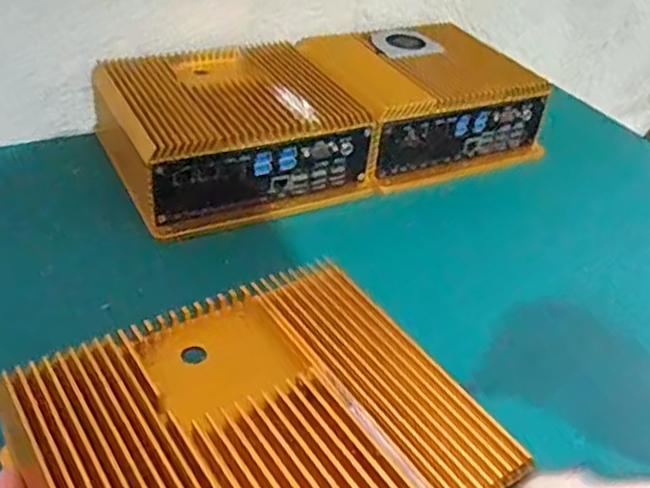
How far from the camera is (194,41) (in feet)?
2.04

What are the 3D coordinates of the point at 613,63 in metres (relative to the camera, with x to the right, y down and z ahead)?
(0.376, -0.235, 0.899)

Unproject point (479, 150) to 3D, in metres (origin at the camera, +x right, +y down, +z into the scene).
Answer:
(0.139, -0.084, 0.620)

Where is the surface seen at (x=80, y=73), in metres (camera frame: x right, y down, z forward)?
(-0.206, -0.144, 0.581)

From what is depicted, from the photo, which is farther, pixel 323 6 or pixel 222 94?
pixel 323 6

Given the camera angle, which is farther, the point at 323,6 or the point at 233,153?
the point at 323,6

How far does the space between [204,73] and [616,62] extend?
58.9 cm

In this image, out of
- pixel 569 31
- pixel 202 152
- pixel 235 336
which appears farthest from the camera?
pixel 569 31

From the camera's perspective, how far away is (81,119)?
0.60 meters

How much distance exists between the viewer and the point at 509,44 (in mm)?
781

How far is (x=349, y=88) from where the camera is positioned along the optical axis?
56.6 centimetres

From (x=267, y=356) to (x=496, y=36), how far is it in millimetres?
549

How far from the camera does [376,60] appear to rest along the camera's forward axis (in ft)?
2.01

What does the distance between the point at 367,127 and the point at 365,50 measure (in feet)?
0.40

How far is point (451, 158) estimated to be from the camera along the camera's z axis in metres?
0.61

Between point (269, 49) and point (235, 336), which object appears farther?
point (269, 49)

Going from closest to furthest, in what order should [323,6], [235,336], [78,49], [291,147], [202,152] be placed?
[235,336] < [202,152] < [291,147] < [78,49] < [323,6]

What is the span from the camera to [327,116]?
52.8 centimetres

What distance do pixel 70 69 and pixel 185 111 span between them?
13.2 centimetres

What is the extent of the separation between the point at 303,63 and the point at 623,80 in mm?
535

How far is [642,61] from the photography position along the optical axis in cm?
92.9

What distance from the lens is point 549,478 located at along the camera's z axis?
0.27 m

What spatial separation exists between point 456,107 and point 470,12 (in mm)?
215
